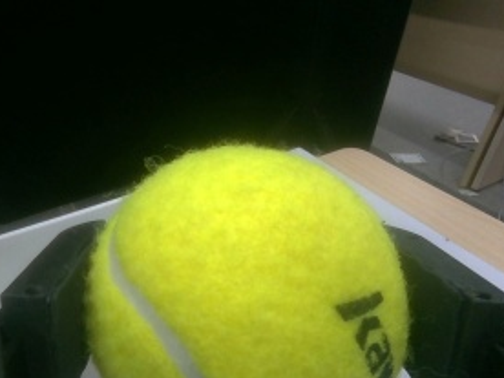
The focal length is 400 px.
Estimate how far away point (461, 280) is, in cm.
7.3
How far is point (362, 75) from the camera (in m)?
1.26
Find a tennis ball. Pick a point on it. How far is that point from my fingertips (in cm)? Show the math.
Where the fingertips would meet: at (229, 242), depth ≈ 11.2 cm
Tennis ball: at (249, 316), depth ≈ 5.9 cm
Ahead = object depth - fingertip depth = 5.9 - 11.2 = -5.3 cm
Right of the fingertips ≈ -0.1 cm
Down from the fingertips ≈ 0.8 cm
Distance = √(ahead² + right² + down²) = √((-5.3)² + (-0.1)² + 0.8²) = 5.4 cm
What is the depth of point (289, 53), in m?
1.26
